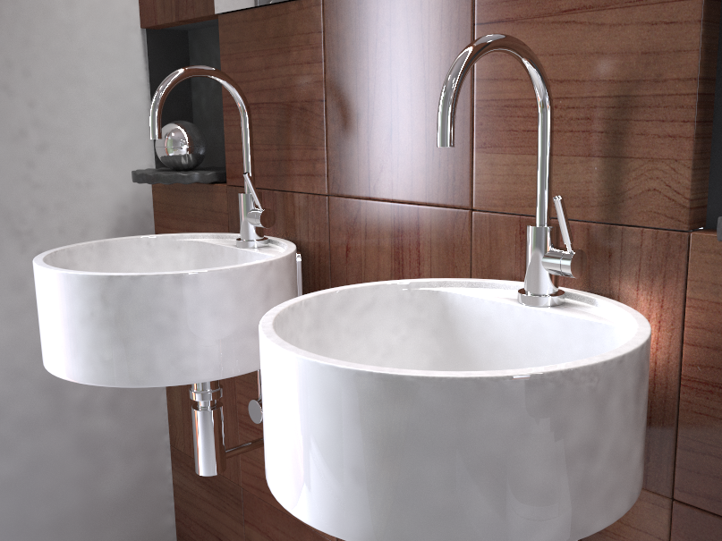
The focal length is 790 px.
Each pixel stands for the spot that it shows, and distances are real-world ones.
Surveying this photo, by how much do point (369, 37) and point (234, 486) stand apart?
1.00 metres

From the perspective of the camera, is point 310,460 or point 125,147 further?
point 125,147

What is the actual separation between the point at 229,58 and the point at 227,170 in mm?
209

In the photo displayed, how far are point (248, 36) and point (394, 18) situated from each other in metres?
0.38

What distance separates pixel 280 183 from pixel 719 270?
0.81 meters

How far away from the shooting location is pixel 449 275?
1.14m

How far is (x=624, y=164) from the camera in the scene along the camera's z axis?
0.90m

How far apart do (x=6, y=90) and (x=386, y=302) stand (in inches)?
38.5

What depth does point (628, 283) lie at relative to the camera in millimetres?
920

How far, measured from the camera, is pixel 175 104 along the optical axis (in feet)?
5.94

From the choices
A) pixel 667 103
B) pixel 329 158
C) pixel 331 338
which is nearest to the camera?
pixel 667 103

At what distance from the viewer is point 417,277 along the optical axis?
1190mm

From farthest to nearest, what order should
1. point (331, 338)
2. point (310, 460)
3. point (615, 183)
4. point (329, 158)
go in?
point (329, 158) → point (331, 338) → point (615, 183) → point (310, 460)

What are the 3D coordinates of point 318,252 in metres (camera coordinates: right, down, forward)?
(-0.07, -0.03, 1.37)

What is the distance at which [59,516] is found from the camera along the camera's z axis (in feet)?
5.76

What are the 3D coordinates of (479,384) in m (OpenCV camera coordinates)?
(0.10, 0.10, 0.66)

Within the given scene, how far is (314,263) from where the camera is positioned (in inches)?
54.3

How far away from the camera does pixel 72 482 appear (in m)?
1.77

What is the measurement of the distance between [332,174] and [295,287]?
0.64 feet

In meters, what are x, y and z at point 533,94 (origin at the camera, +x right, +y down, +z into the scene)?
(0.22, -0.22, 0.99)

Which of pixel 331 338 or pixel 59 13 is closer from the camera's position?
pixel 331 338

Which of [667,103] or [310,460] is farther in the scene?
[667,103]

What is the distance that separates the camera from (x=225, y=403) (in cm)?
168
